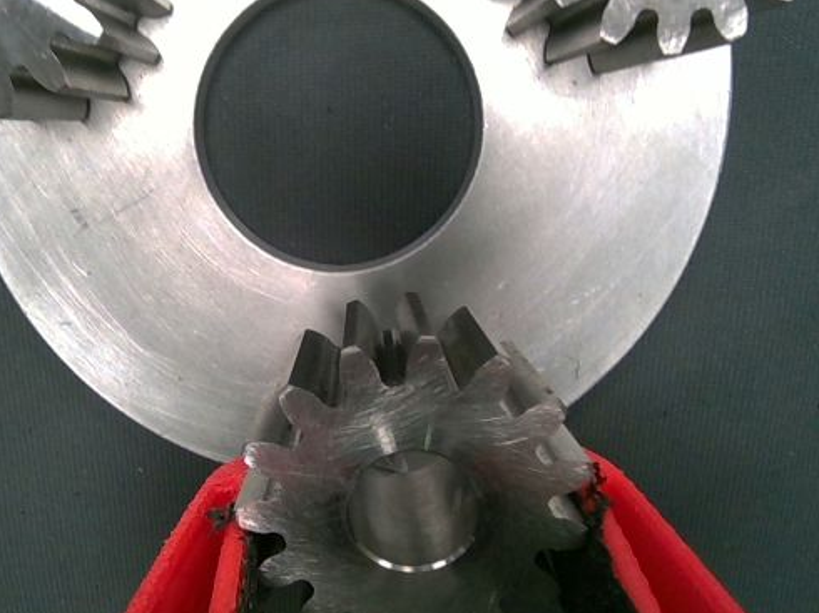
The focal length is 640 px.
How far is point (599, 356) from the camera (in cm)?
12.5
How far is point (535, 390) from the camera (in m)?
0.074
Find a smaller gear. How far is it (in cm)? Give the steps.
Location: (417, 513)
Edges: (279, 410), (546, 549)
Apparent span = sqrt((546 - 279)**2 + (549 - 410)**2) = 301 px
True span ~ 3.5 cm
Depth = focal length * true span / apparent span = 640 * 3.5 / 301 = 7.4 cm
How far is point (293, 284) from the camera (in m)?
0.121
